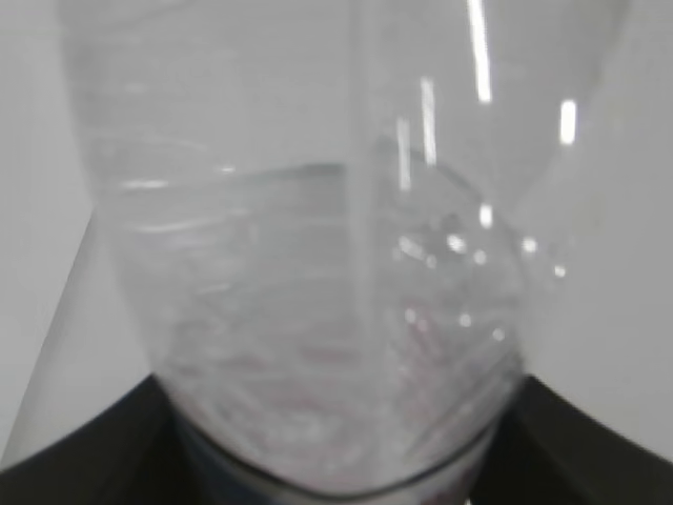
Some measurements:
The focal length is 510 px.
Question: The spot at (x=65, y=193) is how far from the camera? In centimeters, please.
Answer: 49.4 centimeters

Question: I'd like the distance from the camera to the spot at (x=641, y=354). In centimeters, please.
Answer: 31.3 centimeters

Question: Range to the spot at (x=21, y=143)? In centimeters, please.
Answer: 44.5 centimeters

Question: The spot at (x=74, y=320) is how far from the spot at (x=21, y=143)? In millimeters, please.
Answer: 164 millimeters

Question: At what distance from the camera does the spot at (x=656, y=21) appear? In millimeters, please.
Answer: 372 millimeters

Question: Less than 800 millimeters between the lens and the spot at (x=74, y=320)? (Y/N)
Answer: Y

